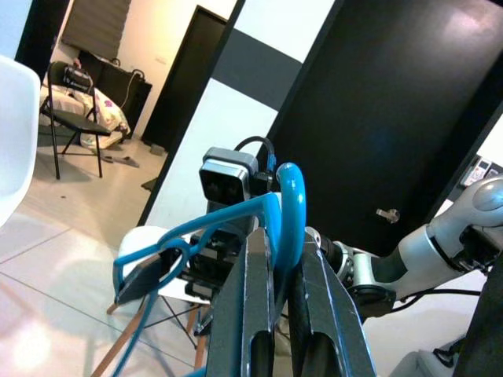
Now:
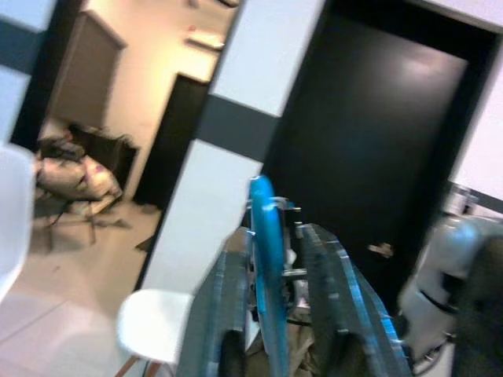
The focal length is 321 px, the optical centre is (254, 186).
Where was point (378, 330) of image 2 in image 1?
on the gripper
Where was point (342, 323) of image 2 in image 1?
on the gripper
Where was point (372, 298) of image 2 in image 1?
on the gripper
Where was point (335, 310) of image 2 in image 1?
on the gripper
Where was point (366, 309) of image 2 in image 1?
on the gripper
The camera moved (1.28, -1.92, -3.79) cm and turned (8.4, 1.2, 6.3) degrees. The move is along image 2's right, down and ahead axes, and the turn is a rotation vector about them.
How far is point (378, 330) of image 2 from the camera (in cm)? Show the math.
In image 1: it moves with the camera, so can't triangulate
Estimated depth ~ 6.7 cm
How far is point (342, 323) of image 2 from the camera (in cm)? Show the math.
In image 1: it moves with the camera, so can't triangulate
Estimated depth ~ 6.8 cm
